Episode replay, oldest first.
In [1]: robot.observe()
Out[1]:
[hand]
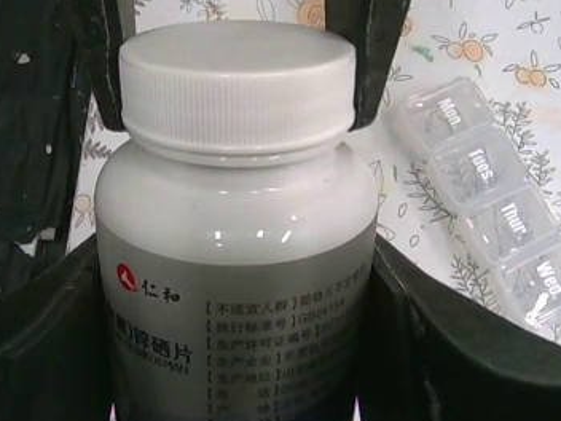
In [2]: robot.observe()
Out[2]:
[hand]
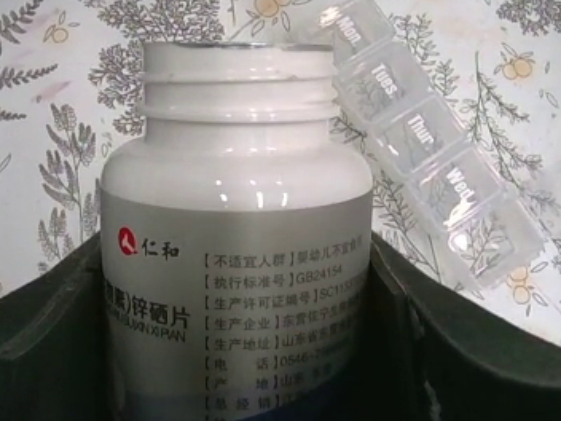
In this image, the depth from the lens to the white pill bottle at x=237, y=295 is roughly 9.7 centimetres.
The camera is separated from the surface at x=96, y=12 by 29.0 centimetres.
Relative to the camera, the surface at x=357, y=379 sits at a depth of 11.9 centimetres.
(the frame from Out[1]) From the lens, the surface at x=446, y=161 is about 28.9 centimetres away.
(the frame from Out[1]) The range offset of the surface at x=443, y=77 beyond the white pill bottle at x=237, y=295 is 23.0 centimetres.
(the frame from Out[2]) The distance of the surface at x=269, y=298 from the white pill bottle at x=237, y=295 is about 0.5 centimetres.
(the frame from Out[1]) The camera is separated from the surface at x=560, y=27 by 34.3 centimetres.
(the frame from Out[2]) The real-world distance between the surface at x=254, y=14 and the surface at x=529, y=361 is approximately 25.9 centimetres.
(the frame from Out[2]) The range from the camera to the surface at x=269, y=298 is 9.8 centimetres.
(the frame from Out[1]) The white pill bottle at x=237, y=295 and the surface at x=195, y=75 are 3.3 centimetres apart.
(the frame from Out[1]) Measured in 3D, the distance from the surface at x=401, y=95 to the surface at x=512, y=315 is 11.8 centimetres.
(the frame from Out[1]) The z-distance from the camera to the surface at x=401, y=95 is 32.1 centimetres.
